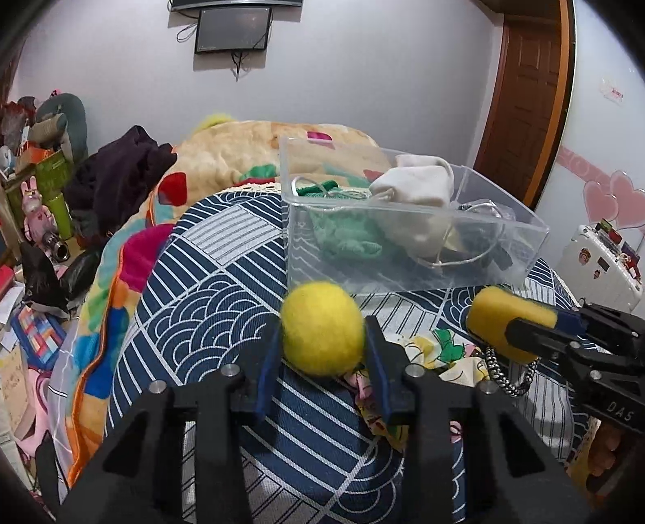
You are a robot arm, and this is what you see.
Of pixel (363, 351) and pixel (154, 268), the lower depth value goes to pixel (363, 351).
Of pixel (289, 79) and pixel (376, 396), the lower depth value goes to pixel (376, 396).
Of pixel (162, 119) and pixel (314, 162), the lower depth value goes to pixel (314, 162).
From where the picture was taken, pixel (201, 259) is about 18.0 cm away.
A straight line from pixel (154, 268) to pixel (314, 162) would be 19.8 cm long.
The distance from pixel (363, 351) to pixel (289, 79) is 155.0 cm.
